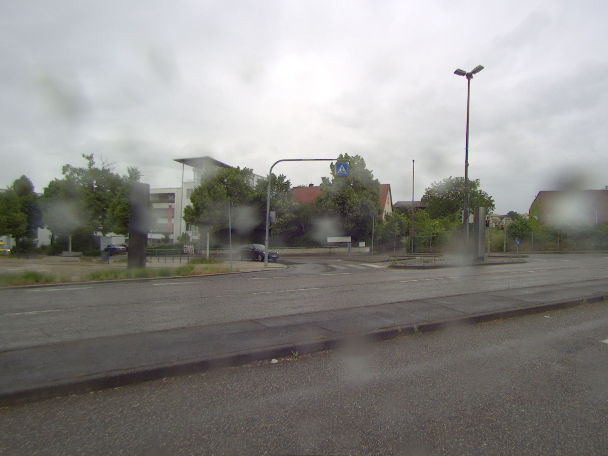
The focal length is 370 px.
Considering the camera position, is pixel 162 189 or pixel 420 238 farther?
pixel 162 189

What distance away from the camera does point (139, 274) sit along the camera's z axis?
1300cm

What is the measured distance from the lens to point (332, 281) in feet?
36.2

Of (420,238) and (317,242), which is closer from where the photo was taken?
(420,238)

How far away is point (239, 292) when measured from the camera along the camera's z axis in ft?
29.4

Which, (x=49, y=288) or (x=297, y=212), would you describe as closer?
(x=49, y=288)

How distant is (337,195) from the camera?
42248mm

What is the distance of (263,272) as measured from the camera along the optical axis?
14.4m

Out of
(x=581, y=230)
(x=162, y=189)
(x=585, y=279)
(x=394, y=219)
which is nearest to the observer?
(x=585, y=279)

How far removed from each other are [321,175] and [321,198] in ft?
10.5

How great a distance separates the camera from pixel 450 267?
51.7 ft

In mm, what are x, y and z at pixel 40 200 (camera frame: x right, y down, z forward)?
(-37753, -3767, 54850)

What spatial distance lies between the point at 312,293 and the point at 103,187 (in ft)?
192

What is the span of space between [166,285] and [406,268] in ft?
32.3

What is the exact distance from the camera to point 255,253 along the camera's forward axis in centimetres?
3136

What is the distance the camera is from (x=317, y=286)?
1010 cm

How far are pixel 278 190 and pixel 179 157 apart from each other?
1966cm

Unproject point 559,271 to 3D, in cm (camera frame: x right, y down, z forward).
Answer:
(1017, 165, 1456)

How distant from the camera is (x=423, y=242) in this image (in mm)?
42638

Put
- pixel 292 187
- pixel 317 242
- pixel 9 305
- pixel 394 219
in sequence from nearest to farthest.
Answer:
pixel 9 305 < pixel 317 242 < pixel 394 219 < pixel 292 187

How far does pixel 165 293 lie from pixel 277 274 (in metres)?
4.96

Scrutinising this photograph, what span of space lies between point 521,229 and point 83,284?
40421 millimetres

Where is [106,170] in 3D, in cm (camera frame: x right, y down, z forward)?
(-3077, -866, 5941)
